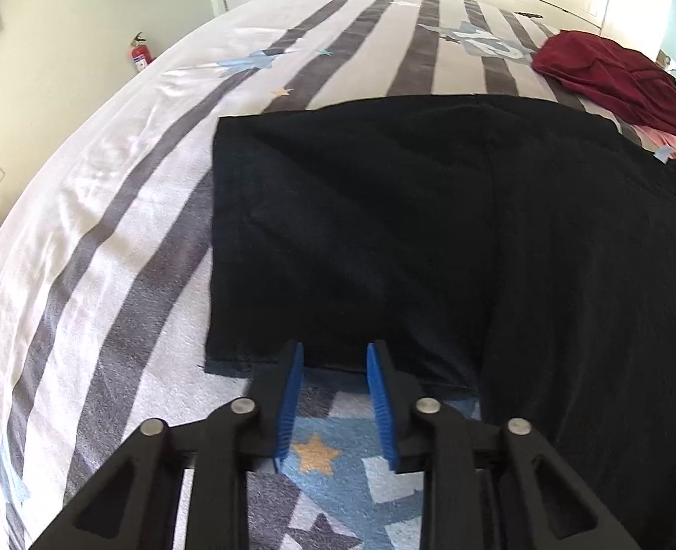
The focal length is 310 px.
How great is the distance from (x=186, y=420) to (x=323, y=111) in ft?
0.76

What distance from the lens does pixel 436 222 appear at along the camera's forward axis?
0.529 feet

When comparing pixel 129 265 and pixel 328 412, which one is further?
pixel 129 265

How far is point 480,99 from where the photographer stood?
0.21 meters

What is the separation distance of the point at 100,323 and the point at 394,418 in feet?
0.62

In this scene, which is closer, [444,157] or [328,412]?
[328,412]

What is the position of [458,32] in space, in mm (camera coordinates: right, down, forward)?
(201, -397, 350)

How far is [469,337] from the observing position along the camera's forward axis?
0.13 m

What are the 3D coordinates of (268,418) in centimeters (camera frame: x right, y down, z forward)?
(-1.9, 4.1, 7.7)

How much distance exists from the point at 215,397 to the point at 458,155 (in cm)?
21.0

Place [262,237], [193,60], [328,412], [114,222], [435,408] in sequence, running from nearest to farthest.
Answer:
[435,408] → [328,412] → [262,237] → [114,222] → [193,60]

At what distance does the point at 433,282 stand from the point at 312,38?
1.313 ft

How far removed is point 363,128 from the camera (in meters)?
0.20

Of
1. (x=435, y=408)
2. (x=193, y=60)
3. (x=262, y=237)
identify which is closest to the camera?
(x=435, y=408)

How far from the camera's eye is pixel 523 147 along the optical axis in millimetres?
189

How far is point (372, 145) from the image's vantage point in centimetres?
19.1

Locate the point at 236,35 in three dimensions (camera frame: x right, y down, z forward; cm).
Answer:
(-17.5, -41.2, 38.1)

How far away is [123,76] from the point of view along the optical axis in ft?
3.92

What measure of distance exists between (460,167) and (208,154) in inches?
7.63

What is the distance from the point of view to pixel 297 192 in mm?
173

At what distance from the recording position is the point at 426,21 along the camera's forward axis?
0.38 meters

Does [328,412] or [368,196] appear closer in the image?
[328,412]

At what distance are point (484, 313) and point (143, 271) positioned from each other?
204 millimetres
